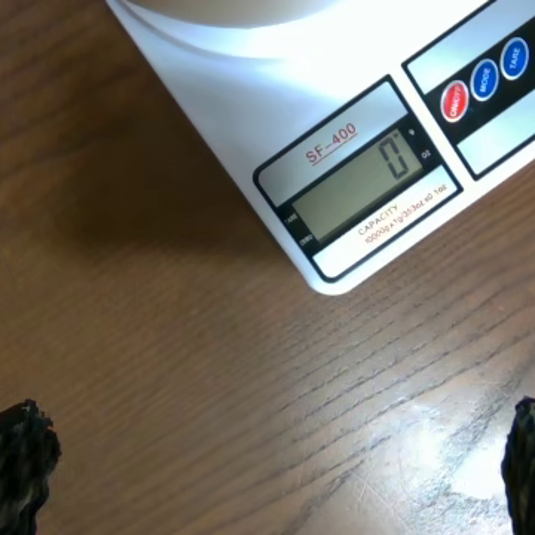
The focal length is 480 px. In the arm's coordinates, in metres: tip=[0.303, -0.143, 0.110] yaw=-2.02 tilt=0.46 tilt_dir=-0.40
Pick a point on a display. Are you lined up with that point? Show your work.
Display: at (384, 168)
Going straight down, the gripper lands at: (286, 344)
Error right in the picture ~ 0.039 m
Error up in the picture ~ 0.074 m
Picture right, in the arm's axes = (cos(yaw), sin(yaw)) = (cos(-2.02), sin(-2.02)) = (-0.434, -0.901)
Picture up, in the arm's axes = (-sin(yaw), cos(yaw)) = (0.901, -0.434)
Move = error right * picture right + error up * picture up = 0.039 * (-0.434, -0.901) + 0.074 * (0.901, -0.434) = (0.050, -0.067) m
Goal = tip + move = (0.303, -0.143) + (0.050, -0.067) = (0.353, -0.210) m
Length of the move = sqrt(0.050**2 + (-0.067)**2) = 0.084 m
Lined up (within 0.02 m)? 0.084 >= 0.02, so no
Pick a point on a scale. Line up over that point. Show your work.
Scale: at (370, 109)
Going straight down, the gripper lands at: (286, 344)
Error right in the picture ~ 0.032 m
Error up in the picture ~ 0.097 m
Picture right, in the arm's axes = (cos(yaw), sin(yaw)) = (cos(-2.02), sin(-2.02)) = (-0.434, -0.901)
Picture up, in the arm's axes = (-sin(yaw), cos(yaw)) = (0.901, -0.434)
Move = error right * picture right + error up * picture up = 0.032 * (-0.434, -0.901) + 0.097 * (0.901, -0.434) = (0.074, -0.071) m
Goal = tip + move = (0.303, -0.143) + (0.074, -0.071) = (0.377, -0.214) m
Length of the move = sqrt(0.074**2 + (-0.071)**2) = 0.103 m
Lined up before moving (within 0.02 m)? 0.103 >= 0.02, so no
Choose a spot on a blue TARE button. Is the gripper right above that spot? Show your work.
Blue TARE button: at (514, 58)
Going straight down, the gripper lands at: (286, 344)
Error right in the picture ~ 0.089 m
Error up in the picture ~ 0.119 m
Picture right, in the arm's axes = (cos(yaw), sin(yaw)) = (cos(-2.02), sin(-2.02)) = (-0.434, -0.901)
Picture up, in the arm's axes = (-sin(yaw), cos(yaw)) = (0.901, -0.434)
Move = error right * picture right + error up * picture up = 0.089 * (-0.434, -0.901) + 0.119 * (0.901, -0.434) = (0.069, -0.132) m
Goal = tip + move = (0.303, -0.143) + (0.069, -0.132) = (0.372, -0.275) m
Length of the move = sqrt(0.069**2 + (-0.132)**2) = 0.149 m
Lined up (within 0.02 m)? 0.149 >= 0.02, so no
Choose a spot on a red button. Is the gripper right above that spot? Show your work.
Red button: at (455, 97)
Going straight down, the gripper lands at: (286, 344)
Error right in the picture ~ 0.066 m
Error up in the picture ~ 0.103 m
Picture right, in the arm's axes = (cos(yaw), sin(yaw)) = (cos(-2.02), sin(-2.02)) = (-0.434, -0.901)
Picture up, in the arm's axes = (-sin(yaw), cos(yaw)) = (0.901, -0.434)
Move = error right * picture right + error up * picture up = 0.066 * (-0.434, -0.901) + 0.103 * (0.901, -0.434) = (0.064, -0.104) m
Goal = tip + move = (0.303, -0.143) + (0.064, -0.104) = (0.367, -0.247) m
Length of the move = sqrt(0.064**2 + (-0.104)**2) = 0.122 m
Lined up (within 0.02 m)? 0.122 >= 0.02, so no
